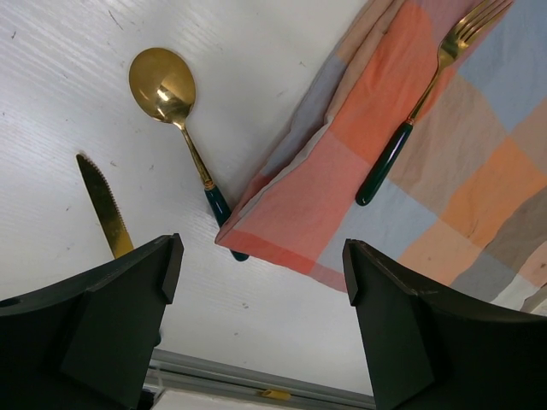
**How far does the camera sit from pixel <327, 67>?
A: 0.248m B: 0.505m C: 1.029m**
A

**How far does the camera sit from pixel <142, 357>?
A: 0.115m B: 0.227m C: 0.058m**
A

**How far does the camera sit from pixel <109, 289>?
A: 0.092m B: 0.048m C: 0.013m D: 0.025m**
A

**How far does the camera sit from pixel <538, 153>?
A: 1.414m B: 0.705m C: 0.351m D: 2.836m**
C

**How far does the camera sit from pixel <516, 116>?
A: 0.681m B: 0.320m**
B

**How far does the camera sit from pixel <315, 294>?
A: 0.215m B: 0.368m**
B

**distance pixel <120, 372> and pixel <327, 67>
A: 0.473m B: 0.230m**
B

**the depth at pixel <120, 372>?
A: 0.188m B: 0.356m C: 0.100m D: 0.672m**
C

